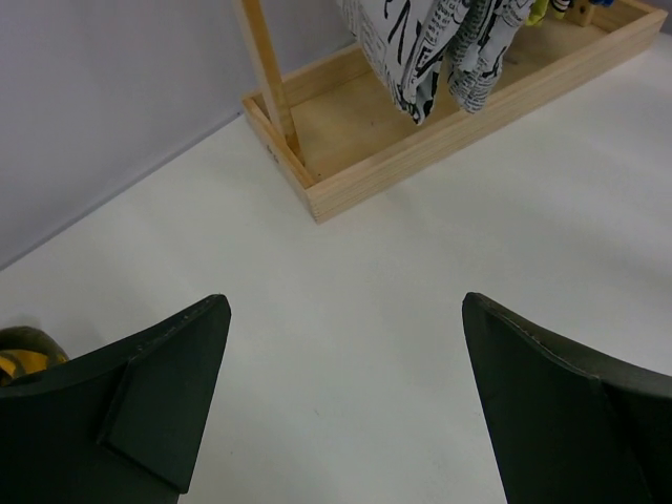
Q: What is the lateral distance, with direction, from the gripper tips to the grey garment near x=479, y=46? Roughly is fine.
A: 10cm to the right.
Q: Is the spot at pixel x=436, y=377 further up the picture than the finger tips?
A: No.
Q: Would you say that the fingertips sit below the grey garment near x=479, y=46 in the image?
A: Yes.
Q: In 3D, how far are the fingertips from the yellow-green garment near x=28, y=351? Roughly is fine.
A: 30cm.
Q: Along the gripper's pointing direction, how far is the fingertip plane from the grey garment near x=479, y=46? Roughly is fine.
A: 23cm.
